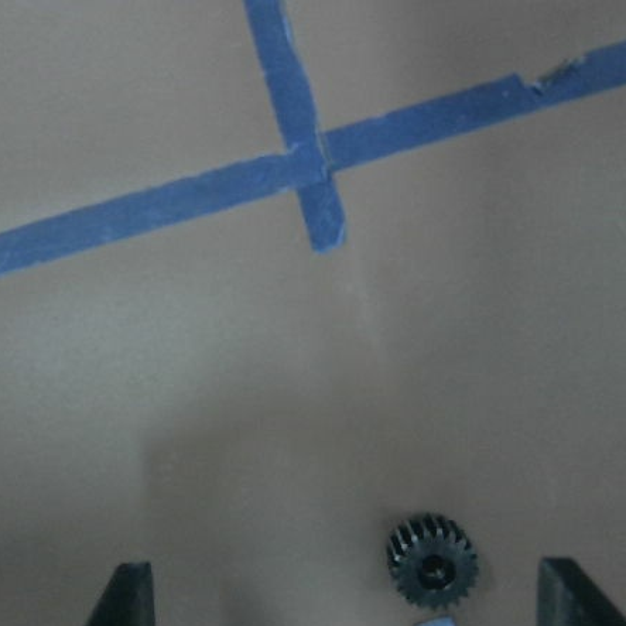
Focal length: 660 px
To center the gripper on the small black bearing gear, go left or right?
right

